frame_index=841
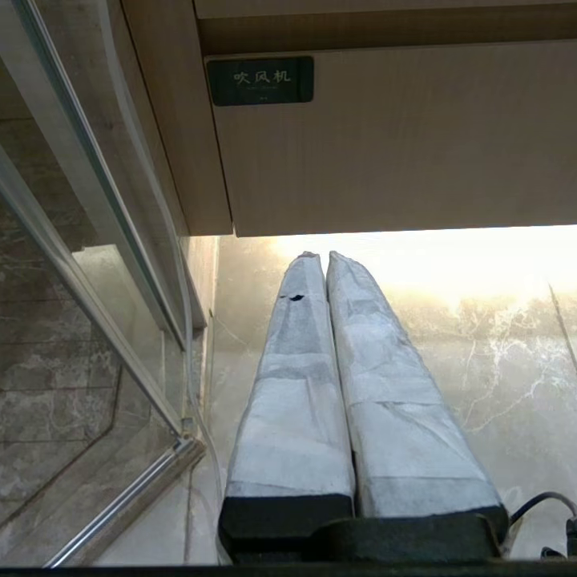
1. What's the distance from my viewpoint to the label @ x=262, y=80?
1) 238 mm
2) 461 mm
2)
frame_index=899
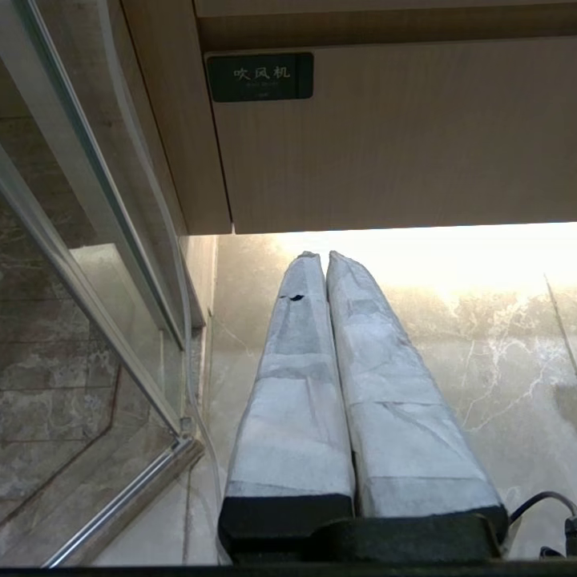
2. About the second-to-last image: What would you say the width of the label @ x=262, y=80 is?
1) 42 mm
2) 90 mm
1)
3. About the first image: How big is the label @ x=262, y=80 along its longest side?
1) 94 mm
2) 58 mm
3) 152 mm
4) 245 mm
1)
